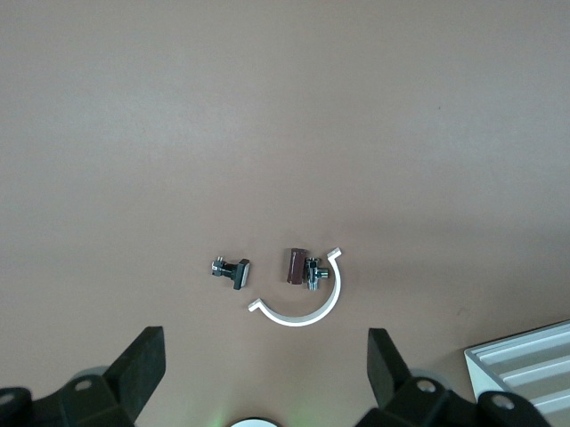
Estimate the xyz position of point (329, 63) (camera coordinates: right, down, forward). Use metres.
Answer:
(0.070, -0.262, 0.586)

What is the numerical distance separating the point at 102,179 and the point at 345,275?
470 millimetres

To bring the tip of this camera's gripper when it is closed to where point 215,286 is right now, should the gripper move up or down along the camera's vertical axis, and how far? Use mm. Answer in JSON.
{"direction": "down", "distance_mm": 65}

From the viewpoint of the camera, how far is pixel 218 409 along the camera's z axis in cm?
67.9

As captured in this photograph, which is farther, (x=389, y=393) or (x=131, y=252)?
(x=131, y=252)

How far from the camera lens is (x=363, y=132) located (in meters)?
0.60

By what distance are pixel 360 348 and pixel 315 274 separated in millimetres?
181

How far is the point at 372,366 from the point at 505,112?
2.059 ft

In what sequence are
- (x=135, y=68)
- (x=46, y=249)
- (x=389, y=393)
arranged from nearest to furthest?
(x=389, y=393) < (x=135, y=68) < (x=46, y=249)

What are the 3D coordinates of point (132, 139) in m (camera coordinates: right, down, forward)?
(-0.271, -0.136, 0.598)

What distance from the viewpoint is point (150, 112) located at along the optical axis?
592mm

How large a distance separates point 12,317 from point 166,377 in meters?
0.31

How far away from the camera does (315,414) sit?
2.249ft

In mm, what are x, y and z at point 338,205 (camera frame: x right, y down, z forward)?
(92, -22, 624)

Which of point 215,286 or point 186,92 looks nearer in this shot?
point 186,92

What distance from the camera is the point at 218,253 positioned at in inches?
24.88

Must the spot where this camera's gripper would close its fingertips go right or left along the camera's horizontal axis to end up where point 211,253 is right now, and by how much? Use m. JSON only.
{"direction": "left", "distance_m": 0.129}

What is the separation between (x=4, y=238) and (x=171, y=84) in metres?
0.41

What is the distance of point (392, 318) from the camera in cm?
65.9

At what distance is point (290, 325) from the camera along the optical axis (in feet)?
2.08

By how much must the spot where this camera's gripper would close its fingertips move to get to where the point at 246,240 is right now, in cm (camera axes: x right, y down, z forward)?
(-6.5, -2.0, 46.5)

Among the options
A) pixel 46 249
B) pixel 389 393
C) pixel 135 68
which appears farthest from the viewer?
pixel 46 249

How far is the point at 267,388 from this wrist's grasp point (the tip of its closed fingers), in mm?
580

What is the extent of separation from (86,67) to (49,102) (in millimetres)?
90

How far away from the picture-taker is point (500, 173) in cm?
62.2

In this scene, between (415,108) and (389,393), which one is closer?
(389,393)

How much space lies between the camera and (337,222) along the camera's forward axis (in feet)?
2.06
